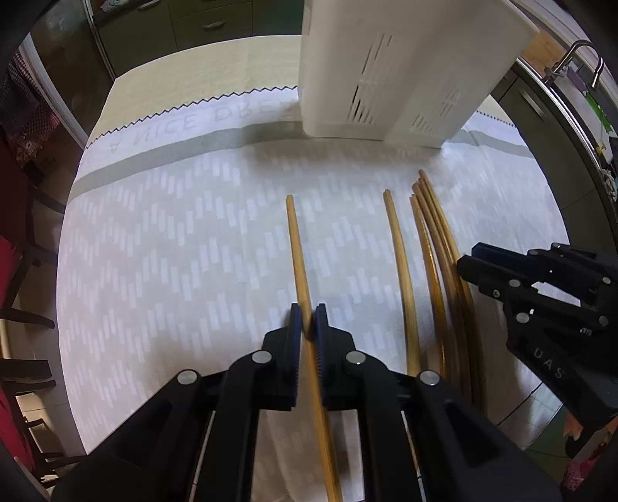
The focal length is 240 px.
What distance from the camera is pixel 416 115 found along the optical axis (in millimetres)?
138

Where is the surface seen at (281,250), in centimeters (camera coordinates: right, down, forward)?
(-1.5, -0.2, 13.7)

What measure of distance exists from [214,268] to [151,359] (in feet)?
0.231

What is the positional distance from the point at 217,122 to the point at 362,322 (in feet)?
0.600

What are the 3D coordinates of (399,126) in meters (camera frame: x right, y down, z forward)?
(0.070, -0.097, 0.151)

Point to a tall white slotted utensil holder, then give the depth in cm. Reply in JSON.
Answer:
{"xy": [386, 77], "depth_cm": 10.7}

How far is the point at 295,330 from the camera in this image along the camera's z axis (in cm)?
9.7

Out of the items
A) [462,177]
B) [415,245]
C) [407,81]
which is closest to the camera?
[407,81]

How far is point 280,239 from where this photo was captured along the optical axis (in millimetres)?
139

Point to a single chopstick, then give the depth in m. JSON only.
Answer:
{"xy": [296, 239], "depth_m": 0.139}

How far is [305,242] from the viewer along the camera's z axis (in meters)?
0.140

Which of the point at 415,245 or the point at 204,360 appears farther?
the point at 415,245

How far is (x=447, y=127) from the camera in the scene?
0.486 ft

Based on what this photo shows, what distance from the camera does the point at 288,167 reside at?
15.5 centimetres

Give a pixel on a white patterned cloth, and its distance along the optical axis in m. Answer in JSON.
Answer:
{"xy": [174, 251], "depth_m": 0.130}

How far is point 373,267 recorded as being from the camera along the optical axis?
14.0cm

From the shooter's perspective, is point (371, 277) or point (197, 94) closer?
point (371, 277)

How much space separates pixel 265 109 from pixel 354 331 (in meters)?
0.181

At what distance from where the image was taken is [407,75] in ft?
0.337

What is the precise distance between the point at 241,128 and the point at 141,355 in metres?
0.176
